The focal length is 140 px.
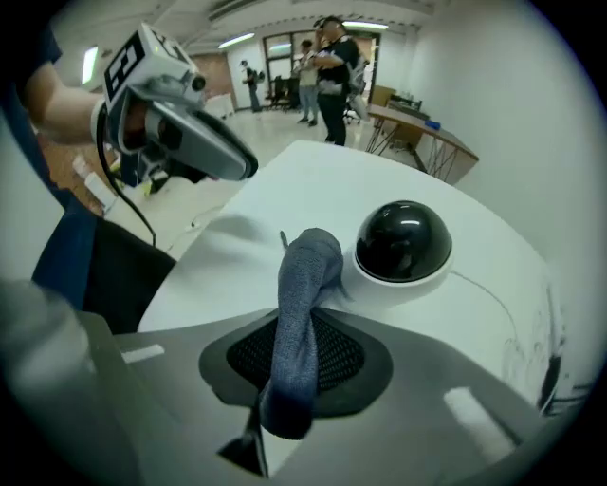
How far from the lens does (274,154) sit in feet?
6.125

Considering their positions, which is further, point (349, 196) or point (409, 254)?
point (349, 196)

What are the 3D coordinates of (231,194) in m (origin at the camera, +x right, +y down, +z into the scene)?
(-0.817, -0.527, 1.528)

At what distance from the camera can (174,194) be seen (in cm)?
164.3

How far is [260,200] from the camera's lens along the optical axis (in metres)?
0.239

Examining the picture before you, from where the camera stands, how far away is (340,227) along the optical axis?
20.5 cm

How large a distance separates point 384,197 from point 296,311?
0.822 feet

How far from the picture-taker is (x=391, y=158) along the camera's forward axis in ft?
5.705

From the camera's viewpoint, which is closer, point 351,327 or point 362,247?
point 351,327

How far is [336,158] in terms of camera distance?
1.046 ft

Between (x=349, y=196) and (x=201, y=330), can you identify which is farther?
(x=349, y=196)

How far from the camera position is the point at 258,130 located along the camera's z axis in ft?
8.193

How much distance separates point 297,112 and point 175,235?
162.54 inches

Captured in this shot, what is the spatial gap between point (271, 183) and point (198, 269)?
19.5 cm

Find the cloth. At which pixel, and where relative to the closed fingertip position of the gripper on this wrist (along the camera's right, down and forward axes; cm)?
(309, 270), offset (1.2, -3.1, -0.4)

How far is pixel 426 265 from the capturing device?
0.205 ft

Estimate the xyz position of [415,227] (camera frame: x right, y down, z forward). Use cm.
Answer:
(6.4, -0.7, 6.9)

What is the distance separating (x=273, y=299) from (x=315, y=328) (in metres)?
0.076
